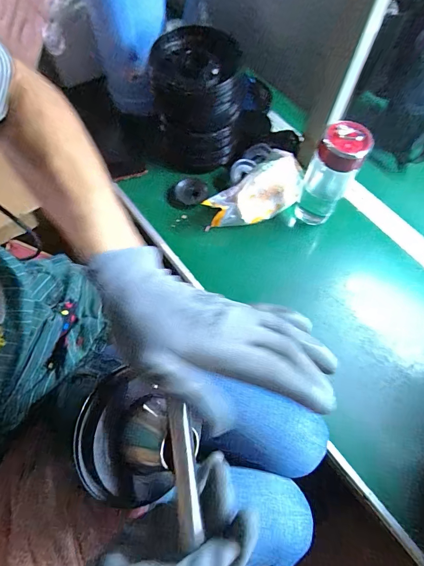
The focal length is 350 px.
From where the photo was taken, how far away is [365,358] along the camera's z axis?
20.80 inches

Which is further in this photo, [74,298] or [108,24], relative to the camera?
[108,24]

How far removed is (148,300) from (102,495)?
6.99 inches

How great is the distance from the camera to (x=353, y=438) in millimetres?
488

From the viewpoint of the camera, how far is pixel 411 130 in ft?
2.306

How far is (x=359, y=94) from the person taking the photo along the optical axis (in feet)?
2.755

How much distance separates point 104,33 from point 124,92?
9.5 centimetres

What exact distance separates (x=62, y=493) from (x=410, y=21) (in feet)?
3.099

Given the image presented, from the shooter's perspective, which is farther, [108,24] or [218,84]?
[108,24]

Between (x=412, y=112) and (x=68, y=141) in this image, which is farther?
(x=412, y=112)

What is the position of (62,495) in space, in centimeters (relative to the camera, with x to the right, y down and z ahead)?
(-14.9, 21.1, 34.5)

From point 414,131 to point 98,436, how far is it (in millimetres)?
770

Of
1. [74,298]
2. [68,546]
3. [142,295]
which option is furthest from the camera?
[74,298]

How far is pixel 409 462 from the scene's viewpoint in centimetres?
48.3

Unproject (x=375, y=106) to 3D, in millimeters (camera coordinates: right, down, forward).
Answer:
(386, -415, 817)

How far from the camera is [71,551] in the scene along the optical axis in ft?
1.064

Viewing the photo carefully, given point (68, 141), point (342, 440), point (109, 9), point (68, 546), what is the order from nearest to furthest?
1. point (68, 141)
2. point (68, 546)
3. point (342, 440)
4. point (109, 9)

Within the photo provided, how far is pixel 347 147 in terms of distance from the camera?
48.4cm

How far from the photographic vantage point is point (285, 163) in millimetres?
619

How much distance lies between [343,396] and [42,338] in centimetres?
41.3

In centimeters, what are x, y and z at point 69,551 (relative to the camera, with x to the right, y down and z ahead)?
(-13.3, 25.1, 32.4)

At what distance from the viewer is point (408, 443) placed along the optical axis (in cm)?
49.0

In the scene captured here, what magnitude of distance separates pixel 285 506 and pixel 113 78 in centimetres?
73.6
